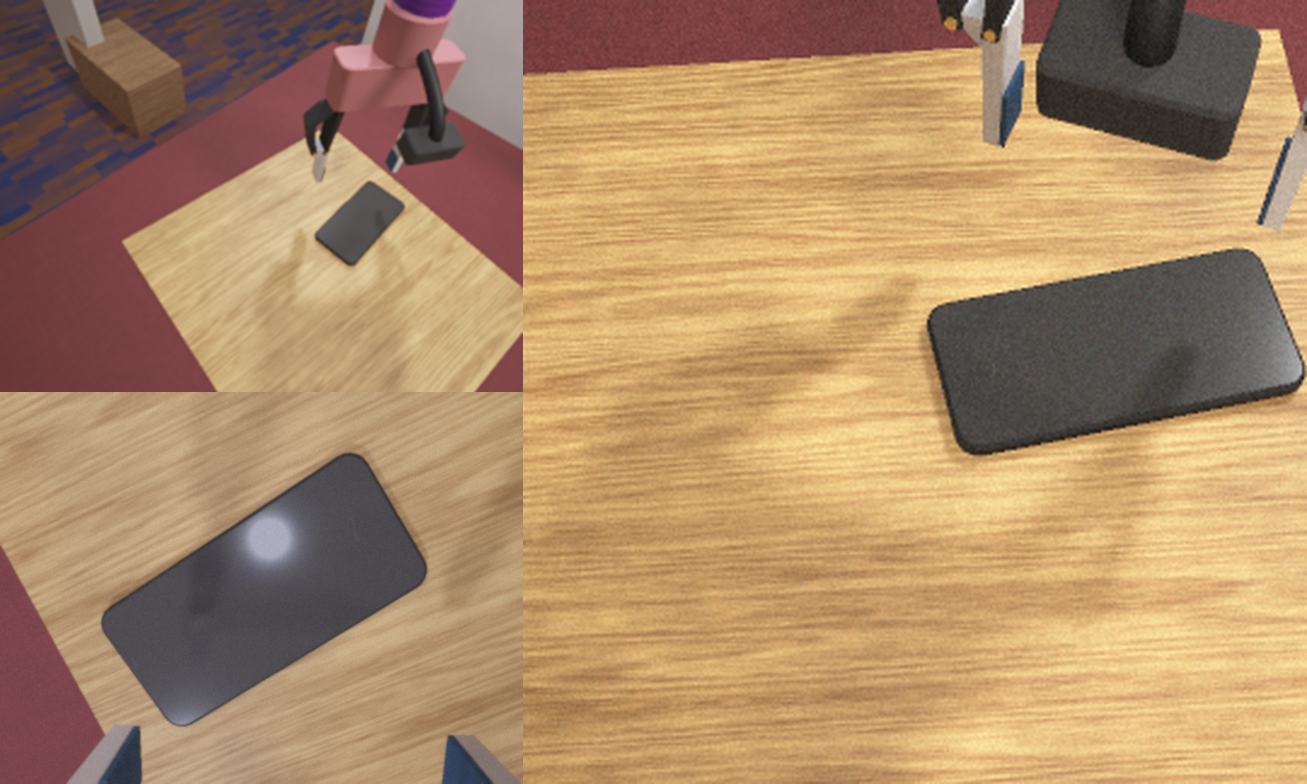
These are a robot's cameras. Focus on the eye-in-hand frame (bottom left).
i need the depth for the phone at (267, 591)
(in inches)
Somewhere near 7.3 inches.
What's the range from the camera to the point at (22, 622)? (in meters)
Roughly 0.199 meters.
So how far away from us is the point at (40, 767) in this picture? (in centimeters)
Approximately 21.1 centimeters.
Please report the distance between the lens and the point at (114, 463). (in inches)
7.3 inches, roughly.
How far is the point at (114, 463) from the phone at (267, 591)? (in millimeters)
I'd say 93 millimeters.
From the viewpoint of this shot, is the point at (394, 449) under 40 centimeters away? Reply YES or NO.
YES.
